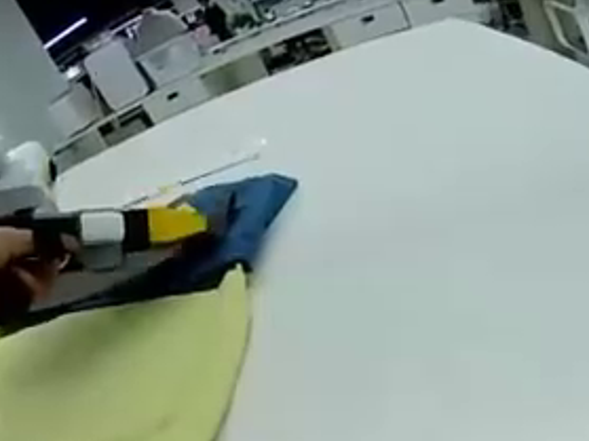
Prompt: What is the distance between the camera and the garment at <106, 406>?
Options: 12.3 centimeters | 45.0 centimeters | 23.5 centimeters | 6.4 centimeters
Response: 23.5 centimeters

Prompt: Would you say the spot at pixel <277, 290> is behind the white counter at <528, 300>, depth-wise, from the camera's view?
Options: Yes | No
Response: Yes

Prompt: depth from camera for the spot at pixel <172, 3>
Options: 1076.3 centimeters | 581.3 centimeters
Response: 581.3 centimeters

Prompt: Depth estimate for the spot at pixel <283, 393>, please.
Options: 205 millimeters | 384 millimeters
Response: 205 millimeters

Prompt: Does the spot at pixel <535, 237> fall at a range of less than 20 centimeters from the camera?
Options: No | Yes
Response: No

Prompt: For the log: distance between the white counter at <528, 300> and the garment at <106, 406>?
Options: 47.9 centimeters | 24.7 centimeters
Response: 24.7 centimeters

